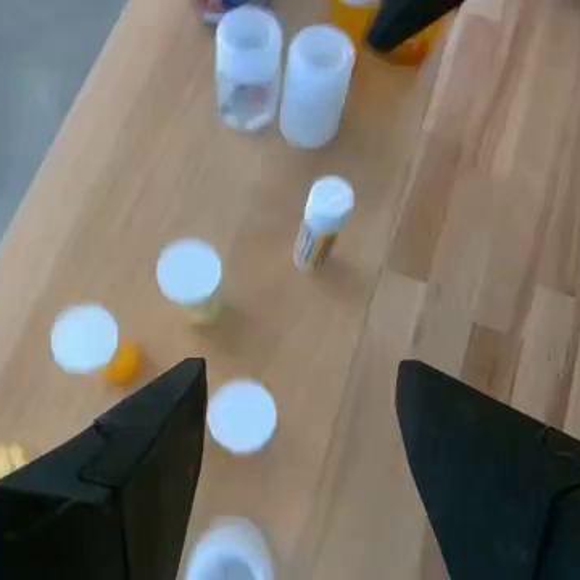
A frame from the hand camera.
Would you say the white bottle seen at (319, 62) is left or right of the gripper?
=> right
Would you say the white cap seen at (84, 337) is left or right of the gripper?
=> left
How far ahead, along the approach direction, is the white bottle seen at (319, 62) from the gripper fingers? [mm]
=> 176mm
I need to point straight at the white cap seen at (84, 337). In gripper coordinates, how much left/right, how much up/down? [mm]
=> 81mm left and 30mm down
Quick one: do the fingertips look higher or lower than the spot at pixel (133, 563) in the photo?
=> higher
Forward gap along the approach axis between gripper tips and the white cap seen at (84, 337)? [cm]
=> 8.9cm
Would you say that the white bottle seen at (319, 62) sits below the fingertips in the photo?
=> no
